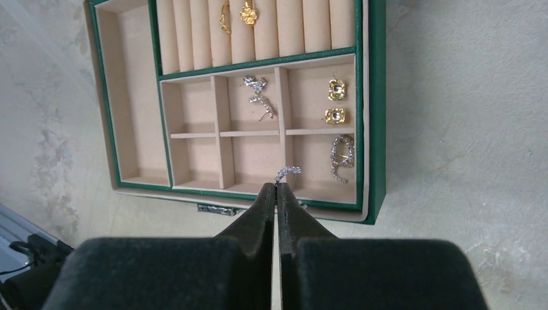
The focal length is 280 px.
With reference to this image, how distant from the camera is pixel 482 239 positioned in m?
0.186

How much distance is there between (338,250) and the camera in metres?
0.033

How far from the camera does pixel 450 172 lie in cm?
18.7

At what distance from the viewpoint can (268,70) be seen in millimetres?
176

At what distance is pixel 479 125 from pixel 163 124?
0.713 ft

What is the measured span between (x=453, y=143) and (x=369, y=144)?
7.4cm

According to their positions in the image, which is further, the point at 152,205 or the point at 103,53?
the point at 152,205

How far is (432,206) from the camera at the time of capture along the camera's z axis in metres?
0.195

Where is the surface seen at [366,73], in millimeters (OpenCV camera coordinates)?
(44, -44, 142)

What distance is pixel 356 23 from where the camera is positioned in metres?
0.143

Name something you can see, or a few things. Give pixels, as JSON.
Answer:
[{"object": "silvery hoop", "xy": [341, 157]}]

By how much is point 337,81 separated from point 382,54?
3.8cm

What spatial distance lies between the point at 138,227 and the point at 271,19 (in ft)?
0.971

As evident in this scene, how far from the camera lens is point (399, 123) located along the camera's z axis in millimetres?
195

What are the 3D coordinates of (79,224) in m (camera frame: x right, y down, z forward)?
(-0.289, 0.094, 0.403)

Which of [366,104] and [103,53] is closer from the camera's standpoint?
[366,104]

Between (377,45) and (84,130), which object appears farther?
(84,130)

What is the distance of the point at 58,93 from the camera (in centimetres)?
36.7
